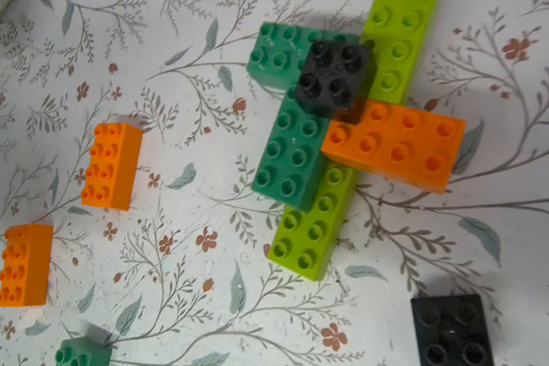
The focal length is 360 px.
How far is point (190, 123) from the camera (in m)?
0.287
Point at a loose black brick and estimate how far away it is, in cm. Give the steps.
Pixel: (451, 333)
Opposite edges: (416, 340), (487, 328)
Size in the image = sqrt((487 - 416)**2 + (340 - 328)**2) = 72 px
True size ~ 3.3 cm
Distance = focal length * true size / size in the image = 360 * 3.3 / 72 = 16.5 cm
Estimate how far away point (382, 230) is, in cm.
21.4
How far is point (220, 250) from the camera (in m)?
0.254
